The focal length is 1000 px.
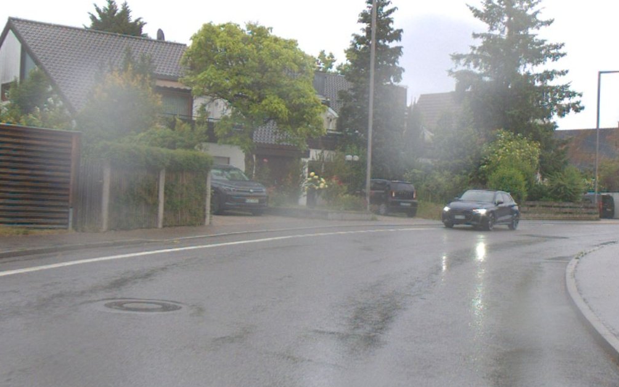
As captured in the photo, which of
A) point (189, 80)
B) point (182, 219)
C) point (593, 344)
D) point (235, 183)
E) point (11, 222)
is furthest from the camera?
point (189, 80)

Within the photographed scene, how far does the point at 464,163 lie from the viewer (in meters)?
53.3

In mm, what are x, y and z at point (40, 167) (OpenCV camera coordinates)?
(-5624, -517, 21016)

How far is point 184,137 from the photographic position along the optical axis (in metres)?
28.0

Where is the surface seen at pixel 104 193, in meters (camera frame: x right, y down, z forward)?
(-4.68, 0.00, 22.97)

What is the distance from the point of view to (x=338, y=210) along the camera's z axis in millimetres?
34457

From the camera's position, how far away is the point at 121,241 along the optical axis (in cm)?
2020

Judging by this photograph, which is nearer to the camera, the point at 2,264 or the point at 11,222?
the point at 2,264

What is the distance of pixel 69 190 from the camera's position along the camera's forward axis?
852 inches

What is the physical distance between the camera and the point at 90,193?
2259cm

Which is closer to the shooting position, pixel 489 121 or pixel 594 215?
pixel 594 215

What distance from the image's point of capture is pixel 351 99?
49904 millimetres

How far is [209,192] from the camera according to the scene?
90.5 feet

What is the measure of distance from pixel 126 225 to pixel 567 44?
3970cm

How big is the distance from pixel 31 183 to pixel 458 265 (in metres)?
9.06

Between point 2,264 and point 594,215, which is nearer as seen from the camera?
point 2,264

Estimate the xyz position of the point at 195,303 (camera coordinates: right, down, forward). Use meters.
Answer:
(-1.29, 1.19, 11.37)

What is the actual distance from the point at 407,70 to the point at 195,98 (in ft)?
35.7

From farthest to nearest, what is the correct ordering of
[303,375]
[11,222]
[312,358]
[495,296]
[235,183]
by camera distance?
[235,183], [11,222], [495,296], [312,358], [303,375]

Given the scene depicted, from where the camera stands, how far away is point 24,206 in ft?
68.5

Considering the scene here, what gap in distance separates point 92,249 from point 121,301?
7.28 metres

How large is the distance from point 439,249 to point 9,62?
92.5 ft

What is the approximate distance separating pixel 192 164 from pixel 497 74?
1409 inches
